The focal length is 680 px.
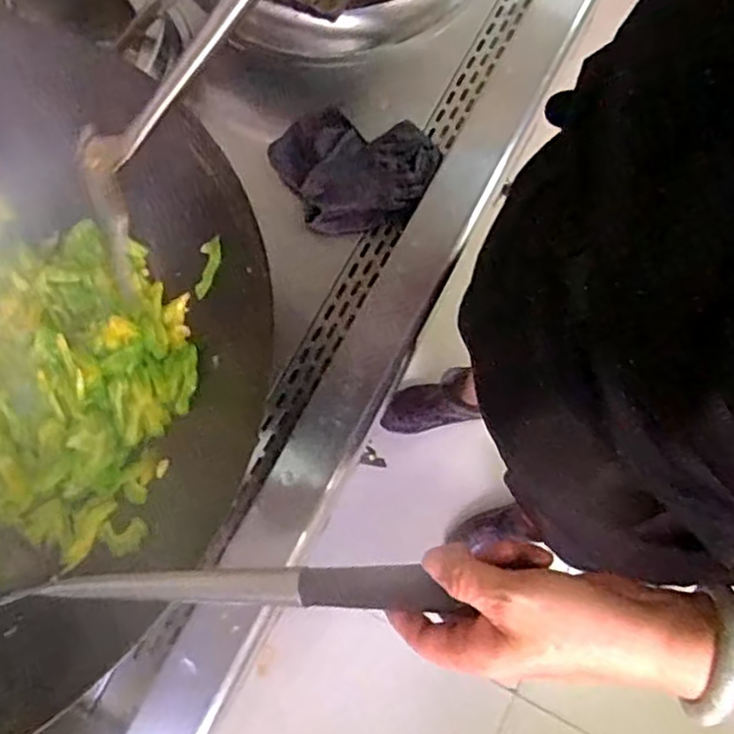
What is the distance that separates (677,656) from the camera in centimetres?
33.2

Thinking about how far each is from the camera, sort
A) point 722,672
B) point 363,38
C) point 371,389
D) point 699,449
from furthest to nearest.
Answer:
1. point 363,38
2. point 371,389
3. point 699,449
4. point 722,672

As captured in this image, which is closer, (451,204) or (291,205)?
(451,204)

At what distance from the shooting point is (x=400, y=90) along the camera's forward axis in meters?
0.947

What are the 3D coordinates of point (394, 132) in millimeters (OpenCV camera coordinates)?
(36, -300, 875)

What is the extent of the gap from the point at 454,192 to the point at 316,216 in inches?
6.61

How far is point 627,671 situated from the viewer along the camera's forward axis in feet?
1.107

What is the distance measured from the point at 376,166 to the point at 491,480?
84.9 centimetres

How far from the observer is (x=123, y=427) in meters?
0.650

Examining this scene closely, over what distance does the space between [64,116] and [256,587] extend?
482 millimetres

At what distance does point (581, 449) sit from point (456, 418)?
0.821 m

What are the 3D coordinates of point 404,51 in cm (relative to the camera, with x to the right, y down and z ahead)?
(5.2, -43.8, 94.6)

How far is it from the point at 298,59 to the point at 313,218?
26.2cm

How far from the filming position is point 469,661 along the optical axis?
1.184ft

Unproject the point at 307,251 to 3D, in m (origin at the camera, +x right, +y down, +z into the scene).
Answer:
(-0.090, -0.174, 1.030)

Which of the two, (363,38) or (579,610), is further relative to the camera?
(363,38)

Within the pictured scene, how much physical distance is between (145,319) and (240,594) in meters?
0.312

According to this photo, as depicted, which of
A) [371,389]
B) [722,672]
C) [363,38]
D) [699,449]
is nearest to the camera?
[722,672]

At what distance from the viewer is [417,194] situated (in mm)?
826

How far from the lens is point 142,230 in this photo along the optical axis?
675 millimetres

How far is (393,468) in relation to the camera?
57.97 inches

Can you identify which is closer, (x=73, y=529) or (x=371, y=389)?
(x=73, y=529)

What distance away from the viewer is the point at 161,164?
0.650 metres
